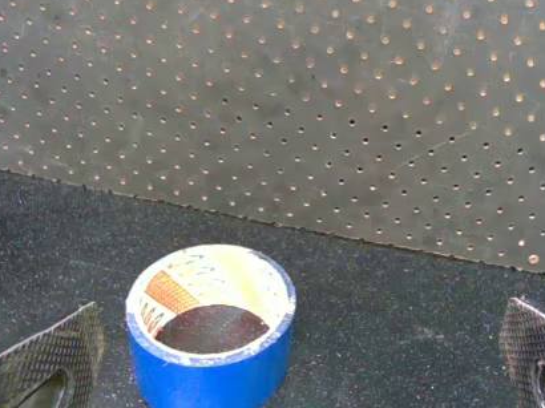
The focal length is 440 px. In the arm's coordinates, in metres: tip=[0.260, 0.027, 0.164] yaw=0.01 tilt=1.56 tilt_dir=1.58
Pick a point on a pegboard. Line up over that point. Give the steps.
Pegboard: pixel (463, 108)
Going straight down, the gripper lands: below the picture
Error right in the picture ≈ 0.116 m
Error up in the picture ≈ 0.233 m
Picture right, in the arm's axes = (cos(yaw), sin(yaw)) = (cos(0.01), sin(0.01)) = (1.000, 0.010)
Picture up, in the arm's axes = (-sin(yaw), cos(yaw)) = (-0.010, 1.000)
Move = error right × picture right + error up × picture up = 0.116 × (1.000, 0.010) + 0.233 × (-0.010, 1.000) = (0.114, 0.234) m
Target = tip + move = (0.260, 0.027) + (0.114, 0.234) = (0.374, 0.261) m
Length of the move = √(0.114² + 0.234²) = 0.260 m
Lined up before the move (within 0.02 m)? 0.260 ≥ 0.02, so no
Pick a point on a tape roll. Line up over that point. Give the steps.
Tape roll: pixel (209, 275)
Going straight down, the gripper lands: below the picture
Error right in the picture ≈ -0.048 m
Error up in the picture ≈ 0.133 m
Picture right, in the arm's axes = (cos(yaw), sin(yaw)) = (cos(0.01), sin(0.01)) = (1.000, 0.010)
Picture up, in the arm's axes = (-sin(yaw), cos(yaw)) = (-0.010, 1.000)
Move = error right × picture right + error up × picture up = -0.048 × (1.000, 0.010) + 0.133 × (-0.010, 1.000) = (-0.049, 0.133) m
Target = tip + move = (0.260, 0.027) + (-0.049, 0.133) = (0.211, 0.160) m
Length of the move = √((-0.049)² + 0.133²) = 0.142 m
Lined up before the move (within 0.02 m)? 0.142 ≥ 0.02, so no
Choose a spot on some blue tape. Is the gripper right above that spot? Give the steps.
Blue tape: pixel (233, 380)
Going straight down, the gripper lands: below the picture
Error right in the picture ≈ -0.021 m
Error up in the picture ≈ 0.060 m
Picture right, in the arm's axes = (cos(yaw), sin(yaw)) = (cos(0.01), sin(0.01)) = (1.000, 0.010)
Picture up, in the arm's axes = (-sin(yaw), cos(yaw)) = (-0.010, 1.000)
Move = error right × picture right + error up × picture up = -0.021 × (1.000, 0.010) + 0.060 × (-0.010, 1.000) = (-0.022, 0.060) m
Target = tip + move = (0.260, 0.027) + (-0.022, 0.060) = (0.238, 0.087) m
Length of the move = √((-0.022)² + 0.060²) = 0.064 m
Lined up (within 0.02 m)? 0.064 ≥ 0.02, so no
